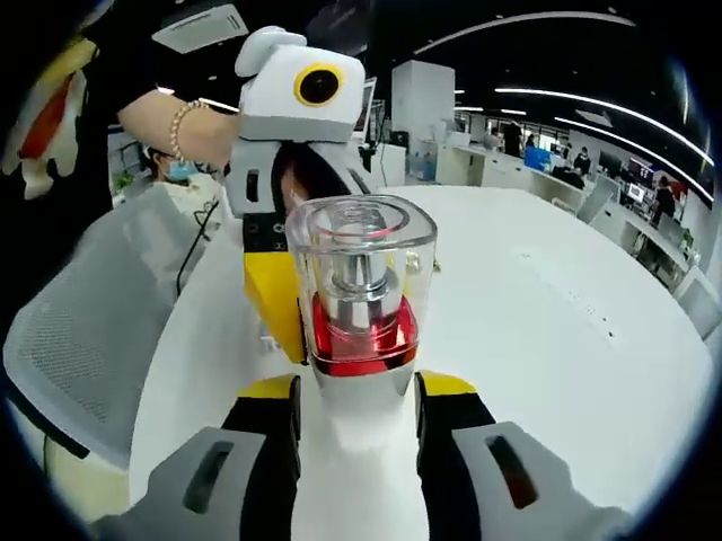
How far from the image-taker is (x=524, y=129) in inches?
143.80

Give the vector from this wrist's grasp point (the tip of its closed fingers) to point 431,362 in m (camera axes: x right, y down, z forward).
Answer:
(0.059, 0.032, 0.081)

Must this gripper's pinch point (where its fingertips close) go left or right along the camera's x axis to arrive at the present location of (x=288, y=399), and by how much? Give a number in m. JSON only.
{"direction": "left", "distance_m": 0.038}

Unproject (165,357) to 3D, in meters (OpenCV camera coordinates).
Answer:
(-0.224, 0.101, 0.197)

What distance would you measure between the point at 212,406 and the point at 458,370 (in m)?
0.231

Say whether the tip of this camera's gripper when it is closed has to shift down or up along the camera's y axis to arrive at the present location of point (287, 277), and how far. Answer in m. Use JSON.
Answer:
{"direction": "up", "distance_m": 0.052}

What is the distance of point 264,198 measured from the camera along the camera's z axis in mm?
116

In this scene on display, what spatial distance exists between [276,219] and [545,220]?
2.496ft

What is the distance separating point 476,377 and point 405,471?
0.361 ft

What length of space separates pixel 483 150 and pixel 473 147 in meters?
0.268

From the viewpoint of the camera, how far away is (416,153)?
386.7 centimetres

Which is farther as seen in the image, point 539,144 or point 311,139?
point 539,144

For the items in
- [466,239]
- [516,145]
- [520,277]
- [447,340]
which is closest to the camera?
[447,340]

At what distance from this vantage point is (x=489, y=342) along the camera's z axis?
0.724ft

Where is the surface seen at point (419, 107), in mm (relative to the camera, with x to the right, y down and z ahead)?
(1148, -3050, 3577)

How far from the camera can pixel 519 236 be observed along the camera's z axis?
0.441 metres

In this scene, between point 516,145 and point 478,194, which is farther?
point 516,145

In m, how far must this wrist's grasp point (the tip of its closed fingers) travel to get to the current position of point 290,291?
0.067

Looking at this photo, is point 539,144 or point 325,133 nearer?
point 325,133

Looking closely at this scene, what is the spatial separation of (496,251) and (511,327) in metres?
0.193

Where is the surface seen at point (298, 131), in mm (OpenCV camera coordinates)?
(-36, -86, 126)

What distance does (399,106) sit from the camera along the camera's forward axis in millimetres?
3770

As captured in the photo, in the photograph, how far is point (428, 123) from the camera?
146.33 inches

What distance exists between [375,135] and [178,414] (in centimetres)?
83.6

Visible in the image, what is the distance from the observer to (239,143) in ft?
0.388

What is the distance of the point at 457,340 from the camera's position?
0.745 feet

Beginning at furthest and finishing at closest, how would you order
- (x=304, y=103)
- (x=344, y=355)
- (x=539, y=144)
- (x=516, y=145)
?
1. (x=539, y=144)
2. (x=516, y=145)
3. (x=304, y=103)
4. (x=344, y=355)
